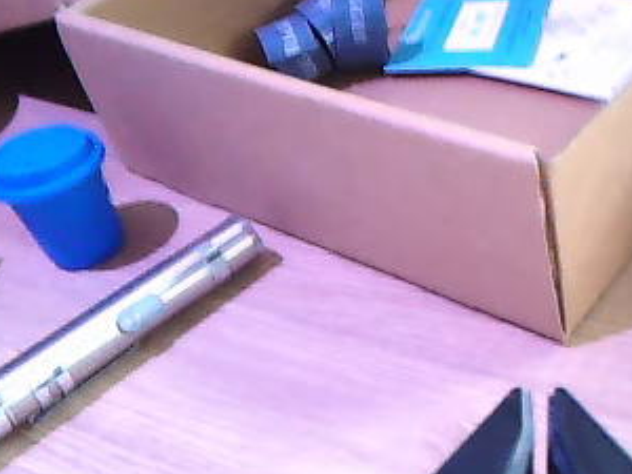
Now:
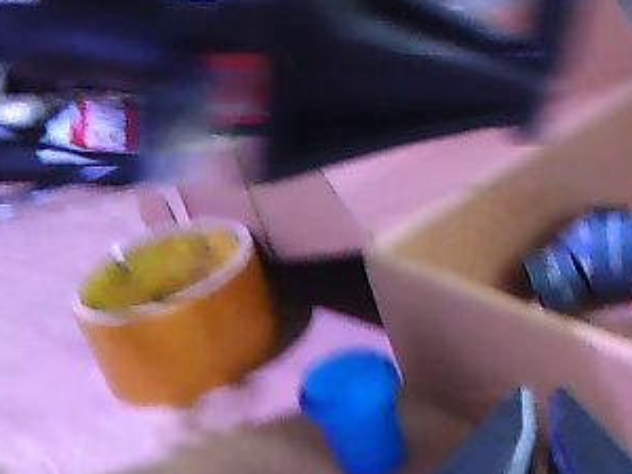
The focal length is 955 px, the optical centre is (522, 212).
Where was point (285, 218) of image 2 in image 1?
out of view
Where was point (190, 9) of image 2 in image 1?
out of view
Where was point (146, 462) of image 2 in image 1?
out of view
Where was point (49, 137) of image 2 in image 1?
out of view
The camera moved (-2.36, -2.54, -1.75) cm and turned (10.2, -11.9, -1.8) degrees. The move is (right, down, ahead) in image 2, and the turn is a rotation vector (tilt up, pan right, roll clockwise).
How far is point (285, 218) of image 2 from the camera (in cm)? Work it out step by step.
In image 1: out of view, so can't triangulate
Depth ~ 43.6 cm
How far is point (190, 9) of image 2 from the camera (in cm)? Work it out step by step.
In image 1: out of view, so can't triangulate
Depth ~ 24.9 cm
